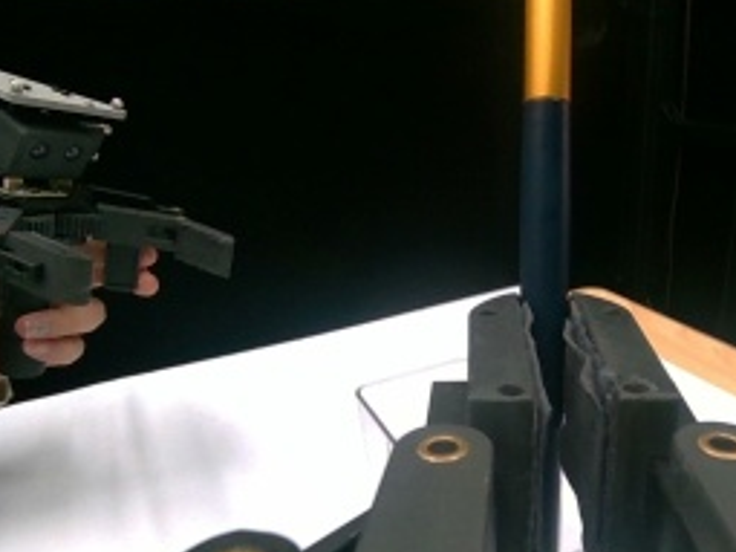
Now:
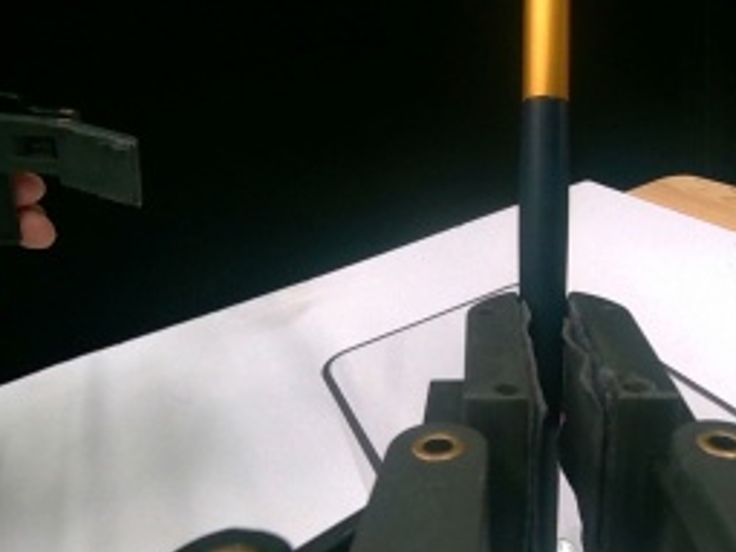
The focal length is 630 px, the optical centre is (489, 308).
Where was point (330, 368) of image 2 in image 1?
[356, 390]
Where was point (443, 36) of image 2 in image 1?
[419, 143]
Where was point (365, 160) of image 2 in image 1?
[339, 237]
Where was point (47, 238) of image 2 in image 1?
[152, 289]
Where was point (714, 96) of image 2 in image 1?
[645, 217]
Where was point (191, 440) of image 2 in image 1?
[217, 444]
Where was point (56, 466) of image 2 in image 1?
[114, 453]
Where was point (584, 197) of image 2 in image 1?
hidden
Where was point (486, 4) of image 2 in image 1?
[459, 121]
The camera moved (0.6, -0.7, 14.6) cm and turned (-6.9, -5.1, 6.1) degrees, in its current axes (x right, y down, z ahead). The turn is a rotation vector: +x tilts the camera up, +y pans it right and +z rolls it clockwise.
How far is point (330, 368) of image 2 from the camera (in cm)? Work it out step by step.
In image 1: (356, 390)
Lens distortion: small
Corrected for the turn = (356, 390) rotated by (6.9, 5.1, -6.1) degrees = (420, 324)
Shift in x = 420 − 330 = 90 px
Pixels from centre = 420 − 489 = -69 px
Depth = (focal length × move right − pixels from centre × move ahead) / shift = (630 × 0.6 − (-69) × 14.6) / 90 = (378 − (-1007.4)) / 90 = 1385.4 / 90 = 15.4 cm
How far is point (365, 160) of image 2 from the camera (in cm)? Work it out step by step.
In image 1: (339, 237)
Lens distortion: small
Corrected for the turn = (339, 237) rotated by (6.9, 5.1, -6.1) degrees = (384, 174)
Shift in x = 384 − 365 = 19 px
Pixels from centre = 384 − 489 = -105 px
Depth = (focal length × move right − pixels from centre × move ahead) / shift = (630 × 0.6 − (-105) × 14.6) / 19 = (378 − (-1533)) / 19 = 1911 / 19 = 100.6 cm
